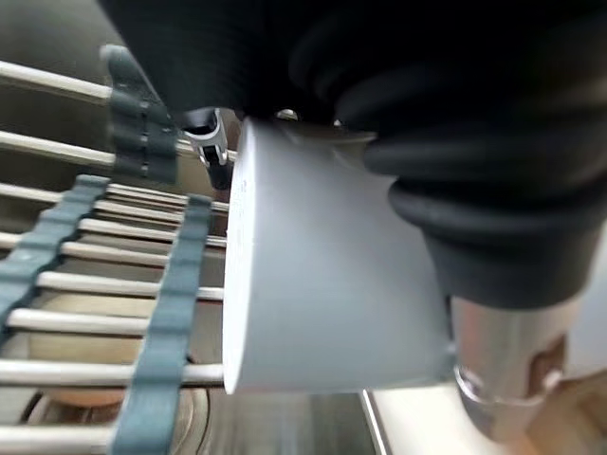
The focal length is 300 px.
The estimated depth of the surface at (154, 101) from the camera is 138 mm.
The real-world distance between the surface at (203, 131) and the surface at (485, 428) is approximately 145 mm.
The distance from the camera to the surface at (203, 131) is 131 mm.
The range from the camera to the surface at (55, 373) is 58 mm.
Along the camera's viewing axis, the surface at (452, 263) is 57 mm out.
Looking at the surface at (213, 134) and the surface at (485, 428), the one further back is the surface at (213, 134).
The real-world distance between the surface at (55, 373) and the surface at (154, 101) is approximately 124 mm.
